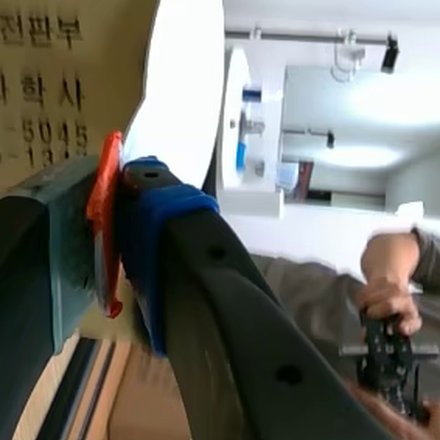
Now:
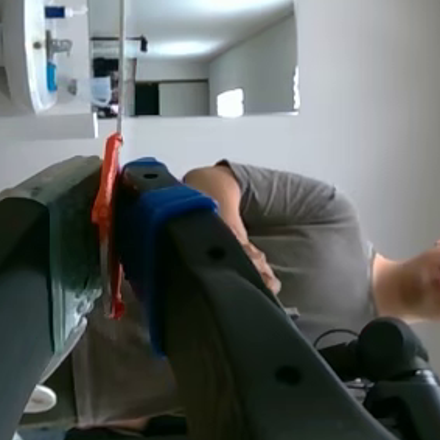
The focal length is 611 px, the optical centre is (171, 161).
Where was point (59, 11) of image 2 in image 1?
[256, 95]
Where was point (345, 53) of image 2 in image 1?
out of view
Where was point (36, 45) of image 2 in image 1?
[231, 124]
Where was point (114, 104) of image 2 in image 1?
[298, 191]
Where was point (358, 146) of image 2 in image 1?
out of view
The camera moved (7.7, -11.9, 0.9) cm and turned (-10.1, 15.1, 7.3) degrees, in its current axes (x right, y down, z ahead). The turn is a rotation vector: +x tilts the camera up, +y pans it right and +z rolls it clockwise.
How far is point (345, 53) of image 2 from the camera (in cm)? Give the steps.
Same point in image 1: out of view, so can't triangulate
Depth by eye ≈ 262.3 cm
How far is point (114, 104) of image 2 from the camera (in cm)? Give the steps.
Same point in image 1: (298, 191)
Lens distortion: small
Without the rotation = (298, 191) rotated by (10.1, -15.1, -7.3) degrees = (131, 77)
Parallax in y = 77 - 104 = -27 px
Pixels from centre = 77 - 161 = -84 px
Depth = (focal length × move down - pixels from centre × move ahead) / parallax = (611 × (-11.9) - (-84) × 0.9) / (-27) = (-7270.9 - (-75.6)) / (-27) = -7195.3 / (-27) = 266.5 cm
